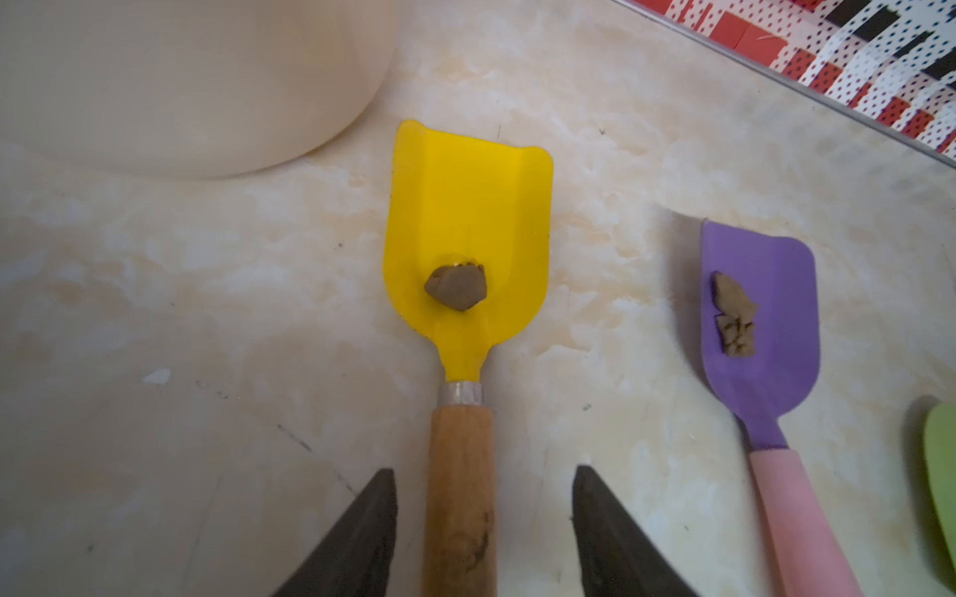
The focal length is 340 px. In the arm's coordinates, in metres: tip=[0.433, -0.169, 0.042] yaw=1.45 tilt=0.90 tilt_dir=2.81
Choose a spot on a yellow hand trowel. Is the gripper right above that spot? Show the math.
Yellow hand trowel: at (469, 212)
Going straight down, the gripper lands at: (475, 481)
Gap right in the image ~ -0.001 m
Gap up in the image ~ 0.099 m
Image right, in the arm's axes = (cos(yaw), sin(yaw)) = (cos(1.45), sin(1.45)) = (0.121, 0.993)
Image up, in the arm's axes = (-sin(yaw), cos(yaw)) = (-0.993, 0.121)
Move = gap right * image right + gap up * image up = -0.001 * (0.121, 0.993) + 0.099 * (-0.993, 0.121) = (-0.098, 0.011) m
Goal = tip + move = (0.433, -0.169) + (-0.098, 0.011) = (0.335, -0.158) m
Length of the move = sqrt((-0.098)**2 + 0.011**2) = 0.099 m
Lined up (within 0.02 m)? 0.099 >= 0.02, so no
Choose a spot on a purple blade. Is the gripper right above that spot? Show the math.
Purple blade: at (762, 384)
Going straight down, the gripper lands at: (475, 481)
Gap right in the image ~ 0.144 m
Gap up in the image ~ 0.035 m
Image right, in the arm's axes = (cos(yaw), sin(yaw)) = (cos(1.45), sin(1.45)) = (0.121, 0.993)
Image up, in the arm's axes = (-sin(yaw), cos(yaw)) = (-0.993, 0.121)
Move = gap right * image right + gap up * image up = 0.144 * (0.121, 0.993) + 0.035 * (-0.993, 0.121) = (-0.017, 0.147) m
Goal = tip + move = (0.433, -0.169) + (-0.017, 0.147) = (0.416, -0.022) m
Length of the move = sqrt((-0.017)**2 + 0.147**2) = 0.148 m
Lined up (within 0.02 m)? 0.148 >= 0.02, so no
